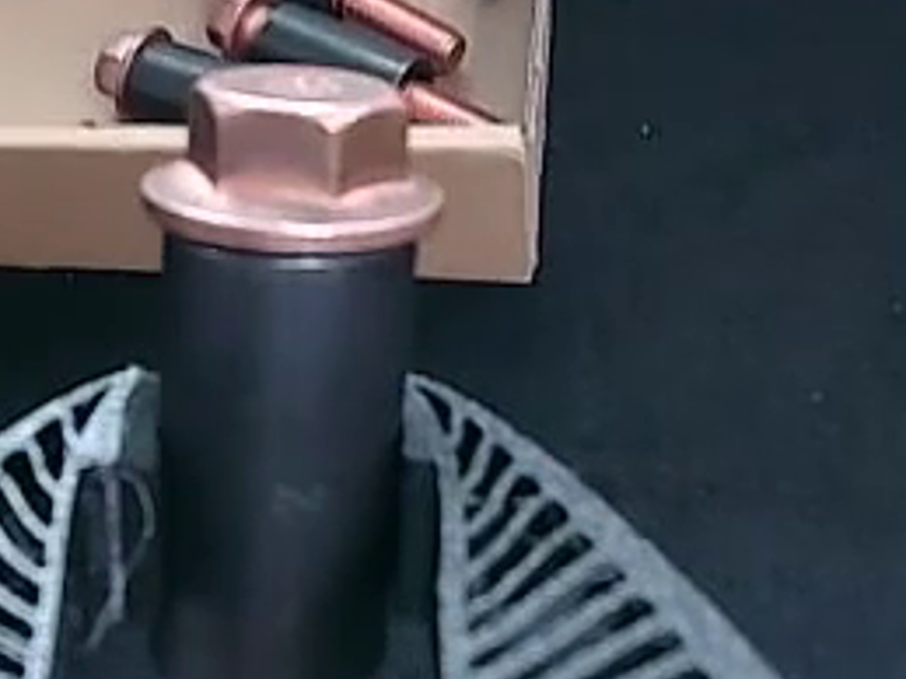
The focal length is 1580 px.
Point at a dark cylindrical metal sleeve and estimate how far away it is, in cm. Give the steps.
Location: (285, 348)
Opposite edges: (163, 471), (401, 480)
Apparent span = √((401 − 163)² + (480 − 471)²) = 238 px
True span ≈ 1.8 cm
Distance = focal length × true span / apparent span = 1580 × 1.8 / 238 = 11.9 cm
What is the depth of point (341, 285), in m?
0.11
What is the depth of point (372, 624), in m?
0.12
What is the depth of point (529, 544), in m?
0.11
